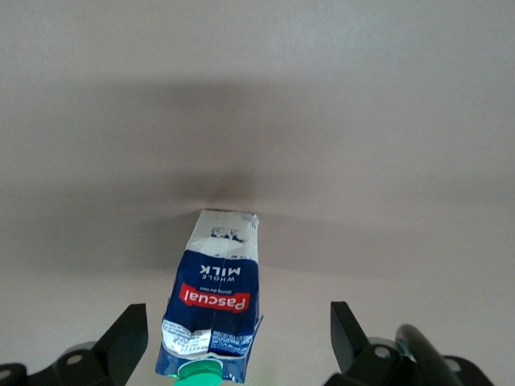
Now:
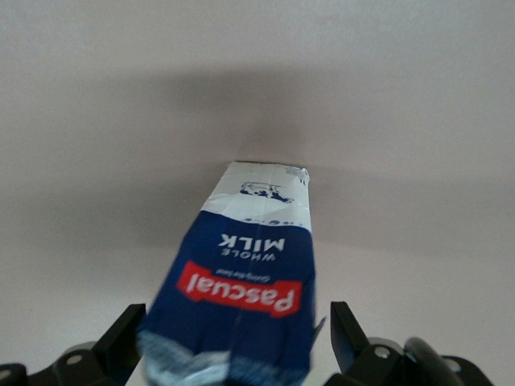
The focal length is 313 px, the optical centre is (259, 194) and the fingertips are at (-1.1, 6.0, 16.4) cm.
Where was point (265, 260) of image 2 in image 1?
[229, 281]
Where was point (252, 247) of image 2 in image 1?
[220, 273]
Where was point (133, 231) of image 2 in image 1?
[124, 257]
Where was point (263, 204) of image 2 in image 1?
[226, 244]
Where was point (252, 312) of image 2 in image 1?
[222, 310]
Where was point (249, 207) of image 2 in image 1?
[217, 247]
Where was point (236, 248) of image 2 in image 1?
[210, 274]
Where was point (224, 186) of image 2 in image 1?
[199, 230]
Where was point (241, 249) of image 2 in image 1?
[213, 275]
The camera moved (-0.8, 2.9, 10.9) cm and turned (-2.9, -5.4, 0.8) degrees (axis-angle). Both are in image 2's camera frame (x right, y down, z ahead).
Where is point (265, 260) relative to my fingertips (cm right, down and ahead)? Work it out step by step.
In image 1: (229, 281)
Lens distortion: small
With the camera's turn undone = (229, 281) rotated by (2.9, 5.4, -0.8) degrees = (260, 264)
Shift in x = 260 - 265 = -5 px, too small to triangulate
Depth by eye ≈ 15.4 cm
Right of the camera = (x - centre x) * depth / focal length = (265 - 259) * 15.4 / 313 = 0.3 cm
Down from the camera = (y - centre y) * depth / focal length = (260 - 194) * 15.4 / 313 = 3.2 cm
From the fingertips = (right, down, depth) - fingertips = (0.3, 3.2, 15.4) - (-1.1, 6.0, 16.4) = (1.4, -2.8, -1.0) cm
Between the fingers? no
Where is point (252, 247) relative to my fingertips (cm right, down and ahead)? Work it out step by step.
In image 1: (220, 273)
Lens distortion: small
With the camera's turn undone = (220, 273) rotated by (2.9, 5.4, -0.8) degrees = (251, 256)
Shift in y = 256 - 247 = 9 px, too small to triangulate
Depth by eye ≈ 16.3 cm
Right of the camera = (x - centre x) * depth / focal length = (252 - 259) * 16.3 / 313 = -0.4 cm
Down from the camera = (y - centre y) * depth / focal length = (247 - 194) * 16.3 / 313 = 2.8 cm
From the fingertips = (right, down, depth) - fingertips = (-0.4, 2.8, 16.3) - (-1.1, 6.0, 16.4) = (0.7, -3.2, -0.1) cm
Between the fingers? no
